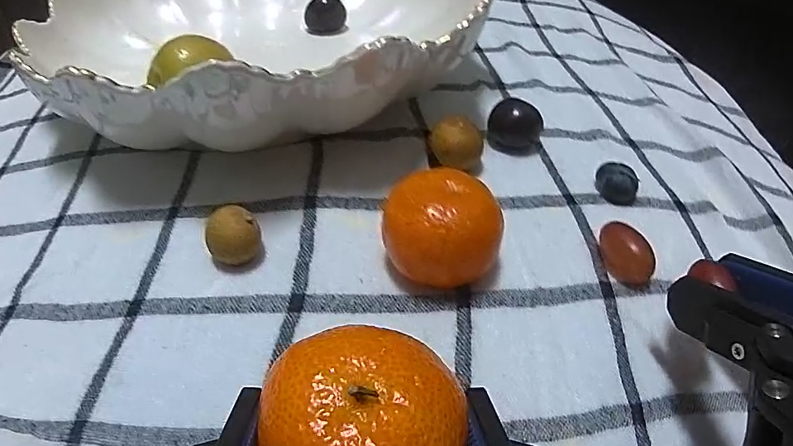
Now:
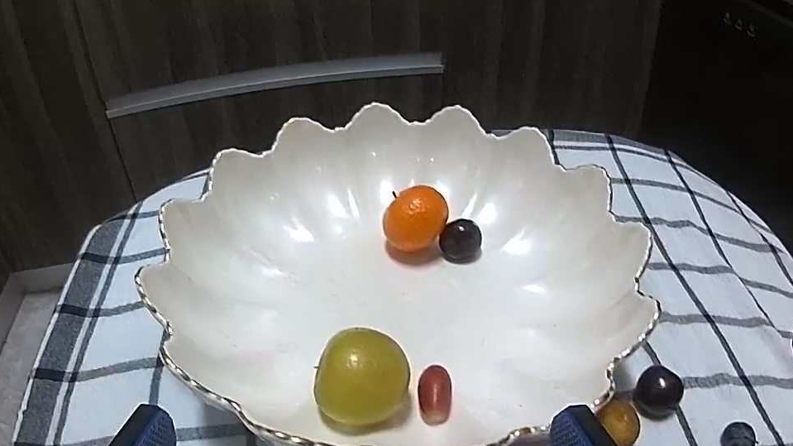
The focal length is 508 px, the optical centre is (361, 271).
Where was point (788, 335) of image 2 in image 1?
[688, 119]
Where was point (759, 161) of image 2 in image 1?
[696, 41]
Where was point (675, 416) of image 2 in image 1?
[536, 153]
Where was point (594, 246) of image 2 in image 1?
[452, 6]
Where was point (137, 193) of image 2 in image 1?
hidden
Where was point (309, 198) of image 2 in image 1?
out of view
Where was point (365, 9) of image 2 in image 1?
out of view
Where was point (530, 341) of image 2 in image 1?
hidden
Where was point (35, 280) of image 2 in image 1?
out of view
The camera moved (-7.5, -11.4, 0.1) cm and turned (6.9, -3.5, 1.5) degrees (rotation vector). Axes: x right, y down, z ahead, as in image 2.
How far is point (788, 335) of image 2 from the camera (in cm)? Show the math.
Same point in image 1: (688, 119)
Lens distortion: too large to triangulate
Depth ≈ 25.8 cm
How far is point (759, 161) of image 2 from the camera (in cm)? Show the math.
Same point in image 1: (696, 41)
Lens distortion: too large to triangulate
Depth ≈ 55.9 cm
